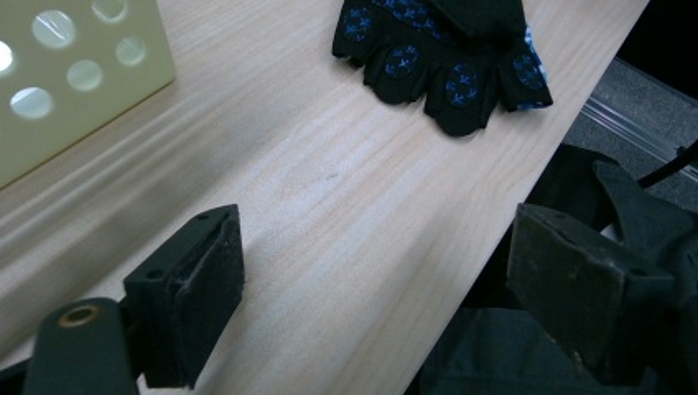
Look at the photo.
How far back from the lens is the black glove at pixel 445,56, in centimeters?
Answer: around 14.9 cm
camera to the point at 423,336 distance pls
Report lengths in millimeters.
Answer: around 104 mm
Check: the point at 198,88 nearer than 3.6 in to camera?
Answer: no
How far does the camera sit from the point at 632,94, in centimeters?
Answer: around 115.5 cm
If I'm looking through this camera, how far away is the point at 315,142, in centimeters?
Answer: around 13.0 cm
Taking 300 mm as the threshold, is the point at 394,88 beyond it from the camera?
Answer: no
